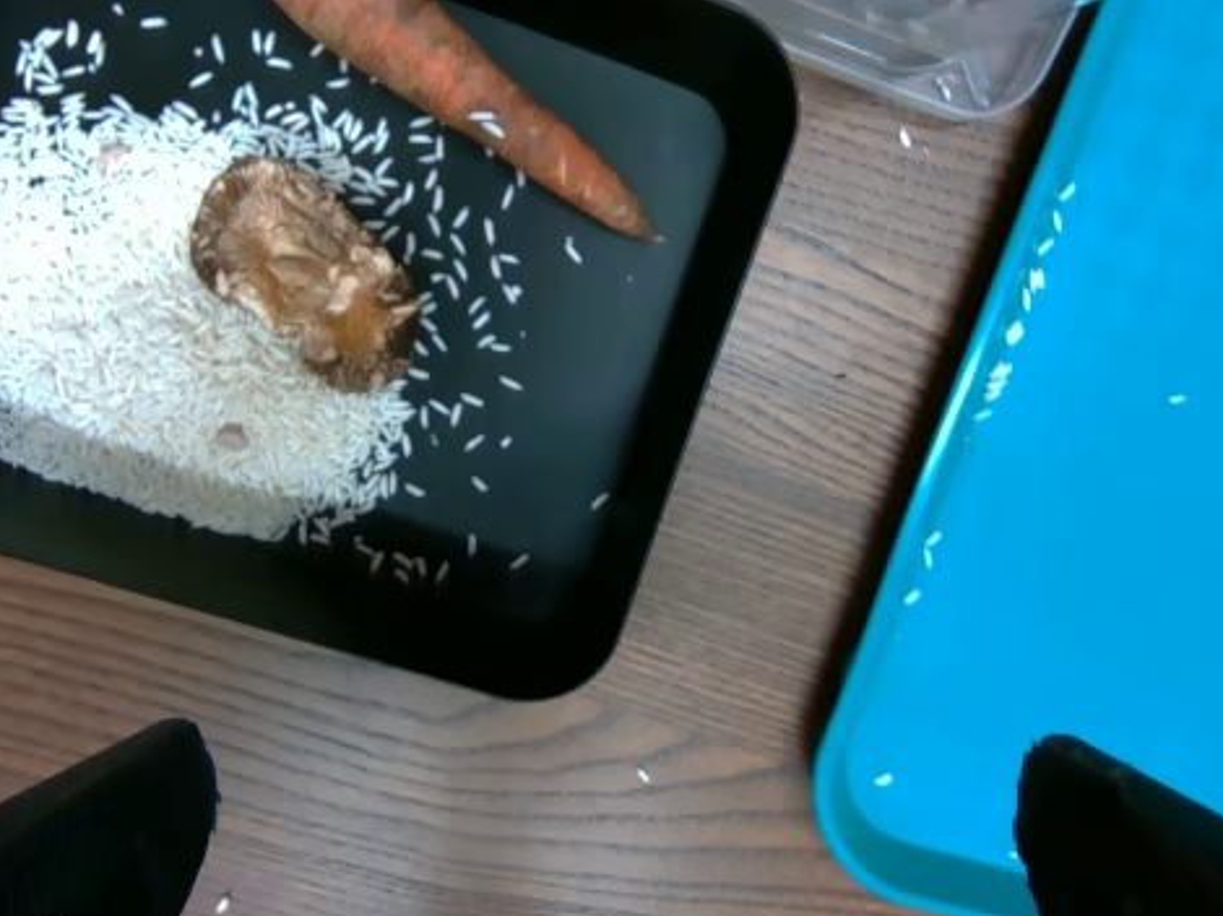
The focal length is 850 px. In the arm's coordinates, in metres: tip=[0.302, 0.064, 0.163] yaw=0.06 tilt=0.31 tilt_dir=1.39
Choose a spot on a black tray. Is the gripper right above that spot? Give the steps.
Black tray: pixel (659, 71)
Going straight down, the gripper lands at: (573, 495)
Offset right in the image ≈ 0.023 m
Offset up in the image ≈ 0.123 m
Image right, in the arm's axes = (cos(yaw), sin(yaw)) = (cos(0.06), sin(0.06)) = (0.998, 0.060)
Image up, in the arm's axes = (-sin(yaw), cos(yaw)) = (-0.060, 0.998)
Move = offset right × image right + offset up × image up = 0.023 × (0.998, 0.060) + 0.123 × (-0.060, 0.998) = (0.016, 0.124) m
Goal = tip + move = (0.302, 0.064) + (0.016, 0.124) = (0.318, 0.188) m
Length of the move = √(0.016² + 0.124²) = 0.125 m
Lined up (within 0.02 m)? 0.125 ≥ 0.02, so no
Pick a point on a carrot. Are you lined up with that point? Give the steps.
Carrot: pixel (399, 37)
Going straight down, the gripper lands at: (573, 495)
Offset right in the image ≈ -0.046 m
Offset up in the image ≈ 0.124 m
Image right, in the arm's axes = (cos(yaw), sin(yaw)) = (cos(0.06), sin(0.06)) = (0.998, 0.060)
Image up, in the arm's axes = (-sin(yaw), cos(yaw)) = (-0.060, 0.998)
Move = offset right × image right + offset up × image up = -0.046 × (0.998, 0.060) + 0.124 × (-0.060, 0.998) = (-0.053, 0.121) m
Goal = tip + move = (0.302, 0.064) + (-0.053, 0.121) = (0.249, 0.185) m
Length of the move = √((-0.053)² + 0.121²) = 0.132 m
Lined up (within 0.02 m)? 0.132 ≥ 0.02, so no
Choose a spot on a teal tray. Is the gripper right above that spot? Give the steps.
Teal tray: pixel (1164, 594)
Going straight down, the gripper lands at: (573, 495)
Offset right in the image ≈ 0.198 m
Offset up in the image ≈ -0.035 m
Image right, in the arm's axes = (cos(yaw), sin(yaw)) = (cos(0.06), sin(0.06)) = (0.998, 0.060)
Image up, in the arm's axes = (-sin(yaw), cos(yaw)) = (-0.060, 0.998)
Move = offset right × image right + offset up × image up = 0.198 × (0.998, 0.060) + (-0.035) × (-0.060, 0.998) = (0.200, -0.023) m
Goal = tip + move = (0.302, 0.064) + (0.200, -0.023) = (0.502, 0.041) m
Length of the move = √(0.200² + (-0.023)²) = 0.201 m
Lined up (within 0.02 m)? 0.201 ≥ 0.02, so no
